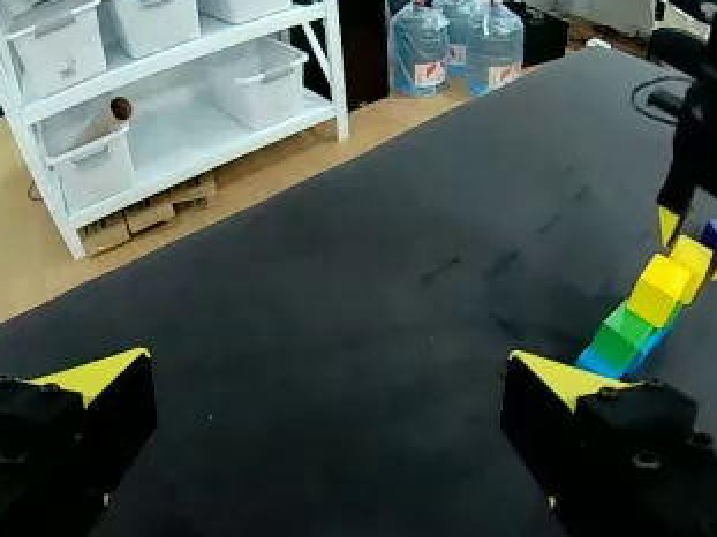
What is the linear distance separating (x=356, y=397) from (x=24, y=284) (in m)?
1.505

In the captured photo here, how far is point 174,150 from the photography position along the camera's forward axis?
5.079 feet

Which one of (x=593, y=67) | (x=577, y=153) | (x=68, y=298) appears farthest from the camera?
(x=593, y=67)

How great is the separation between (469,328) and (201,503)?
0.745ft

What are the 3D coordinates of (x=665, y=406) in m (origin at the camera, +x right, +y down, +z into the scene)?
(0.055, 0.028, 0.073)

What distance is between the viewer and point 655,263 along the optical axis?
0.906 feet

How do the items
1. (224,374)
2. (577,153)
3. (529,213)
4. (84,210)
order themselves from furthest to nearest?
(84,210) > (577,153) > (529,213) > (224,374)

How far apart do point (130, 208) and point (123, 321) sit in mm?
1289

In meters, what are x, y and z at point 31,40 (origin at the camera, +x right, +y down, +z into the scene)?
(-0.878, -0.574, 0.972)

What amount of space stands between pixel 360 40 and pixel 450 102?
487 millimetres

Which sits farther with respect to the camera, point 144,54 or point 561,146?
point 144,54

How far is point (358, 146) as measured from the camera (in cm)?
179.9

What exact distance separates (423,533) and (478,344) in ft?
0.484

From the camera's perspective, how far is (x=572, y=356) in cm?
33.8

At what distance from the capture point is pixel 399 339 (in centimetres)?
36.1

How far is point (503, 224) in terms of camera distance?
44.2cm

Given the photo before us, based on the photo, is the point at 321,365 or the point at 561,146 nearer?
the point at 321,365

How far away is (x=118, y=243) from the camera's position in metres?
1.480

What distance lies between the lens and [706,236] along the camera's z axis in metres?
0.384

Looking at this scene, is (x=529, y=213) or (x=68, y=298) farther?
(x=529, y=213)

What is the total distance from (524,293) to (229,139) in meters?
1.416

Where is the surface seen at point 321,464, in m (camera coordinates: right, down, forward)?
(-0.022, 0.127, 0.294)

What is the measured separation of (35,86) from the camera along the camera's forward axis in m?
1.062
